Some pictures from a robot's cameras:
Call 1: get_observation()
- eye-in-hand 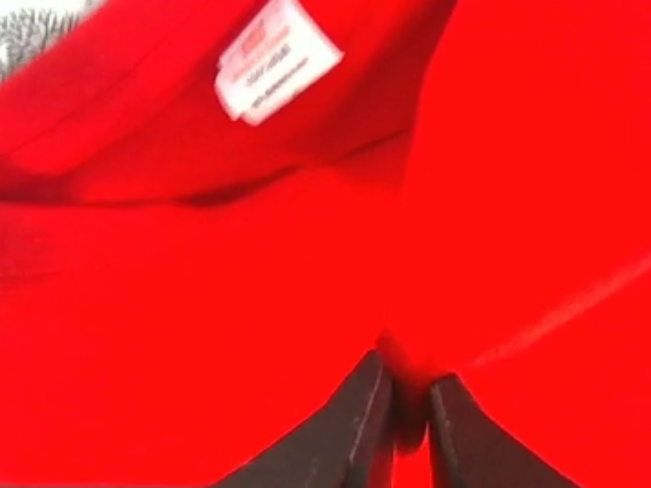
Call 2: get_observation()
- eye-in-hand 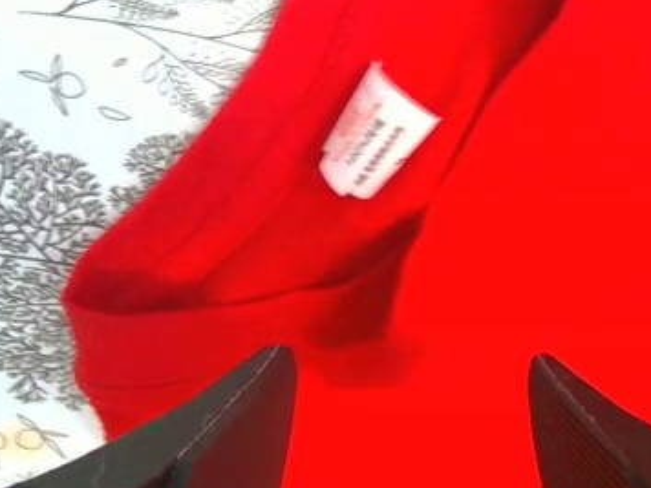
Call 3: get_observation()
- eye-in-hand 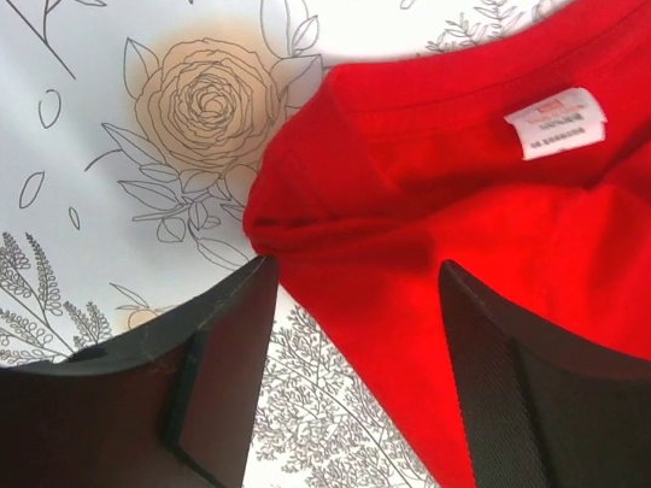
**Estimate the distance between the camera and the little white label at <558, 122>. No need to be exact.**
~150 millimeters

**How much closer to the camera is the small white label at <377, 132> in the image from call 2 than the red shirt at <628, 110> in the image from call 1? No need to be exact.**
58 millimeters

